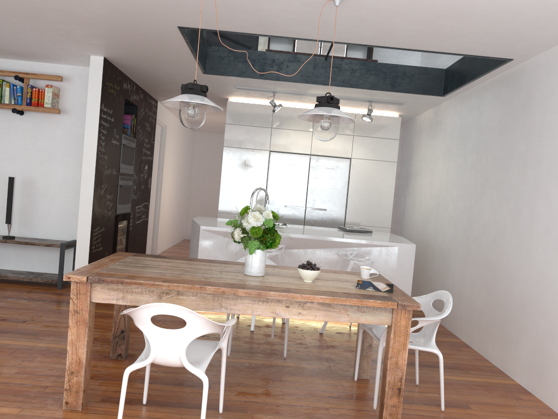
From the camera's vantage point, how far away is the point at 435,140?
5949mm

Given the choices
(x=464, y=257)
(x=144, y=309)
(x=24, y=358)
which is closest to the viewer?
(x=144, y=309)

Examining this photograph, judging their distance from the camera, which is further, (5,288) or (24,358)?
(5,288)

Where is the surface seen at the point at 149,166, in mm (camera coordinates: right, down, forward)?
(-1961, -648, 7323)

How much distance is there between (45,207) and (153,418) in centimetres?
382

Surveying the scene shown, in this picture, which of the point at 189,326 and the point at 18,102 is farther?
the point at 18,102

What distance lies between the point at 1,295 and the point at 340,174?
4278mm

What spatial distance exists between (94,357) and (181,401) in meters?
0.93

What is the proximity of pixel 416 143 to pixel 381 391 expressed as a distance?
4634 millimetres

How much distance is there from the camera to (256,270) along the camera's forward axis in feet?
9.75

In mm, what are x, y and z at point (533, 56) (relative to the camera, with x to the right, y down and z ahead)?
(2005, -1203, 3804)

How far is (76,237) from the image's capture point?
5628 mm

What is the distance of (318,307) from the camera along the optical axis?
262cm

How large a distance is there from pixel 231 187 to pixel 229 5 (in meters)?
3.51

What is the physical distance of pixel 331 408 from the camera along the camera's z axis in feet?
9.53

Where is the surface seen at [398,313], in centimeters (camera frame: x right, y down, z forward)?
(64, 56, 262)

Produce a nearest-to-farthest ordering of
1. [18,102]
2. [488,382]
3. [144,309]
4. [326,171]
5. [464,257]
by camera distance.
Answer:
[144,309] → [488,382] → [464,257] → [18,102] → [326,171]

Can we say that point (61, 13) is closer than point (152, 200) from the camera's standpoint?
Yes

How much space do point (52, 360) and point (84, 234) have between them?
206cm

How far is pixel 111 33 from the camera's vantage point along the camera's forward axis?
165 inches

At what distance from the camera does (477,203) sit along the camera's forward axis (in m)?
4.60

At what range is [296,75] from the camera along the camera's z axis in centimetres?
537

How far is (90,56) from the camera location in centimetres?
503
